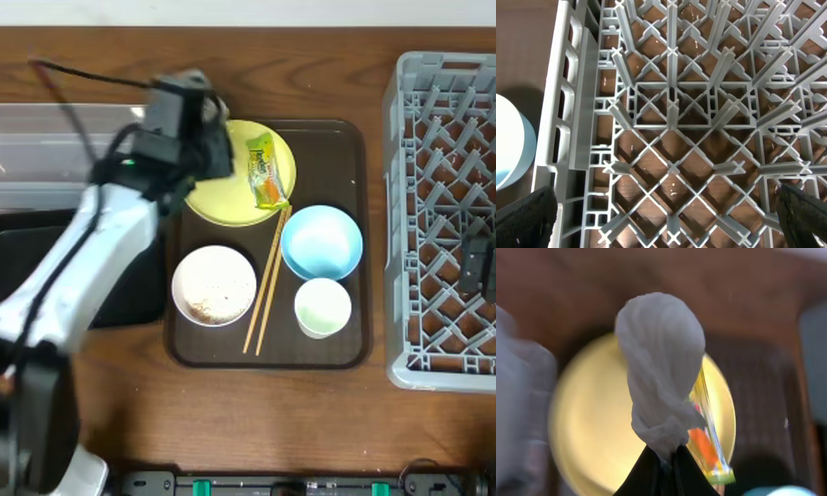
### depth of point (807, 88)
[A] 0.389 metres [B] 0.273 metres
B

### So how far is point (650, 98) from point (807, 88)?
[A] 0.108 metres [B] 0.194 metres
B

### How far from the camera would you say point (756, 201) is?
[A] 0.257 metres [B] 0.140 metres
A

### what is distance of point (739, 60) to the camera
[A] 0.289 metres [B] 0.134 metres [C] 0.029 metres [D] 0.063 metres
A

